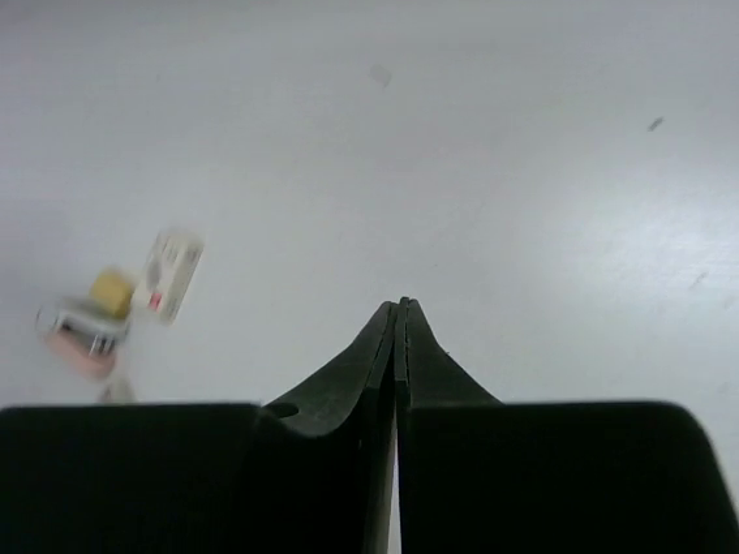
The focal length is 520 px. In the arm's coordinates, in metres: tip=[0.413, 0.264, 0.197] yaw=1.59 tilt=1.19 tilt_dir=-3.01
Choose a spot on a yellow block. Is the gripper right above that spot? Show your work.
Yellow block: at (111, 290)
Where the gripper would land: (494, 358)
Gap right in the image ≈ -0.276 m
Gap up in the image ≈ 0.057 m
Image right, in the arm's axes = (cos(yaw), sin(yaw)) = (cos(1.59), sin(1.59)) = (-0.019, 1.000)
Image up, in the arm's axes = (-sin(yaw), cos(yaw)) = (-1.000, -0.019)
Move = gap right × image right + gap up × image up = -0.276 × (-0.019, 1.000) + 0.057 × (-1.000, -0.019) = (-0.052, -0.277) m
New position = tip + move = (0.413, 0.264) + (-0.052, -0.277) = (0.361, -0.013) m
Length of the move = √((-0.052)² + (-0.277)²) = 0.282 m
Lined up (within 0.02 m)? 0.282 ≥ 0.02, so no
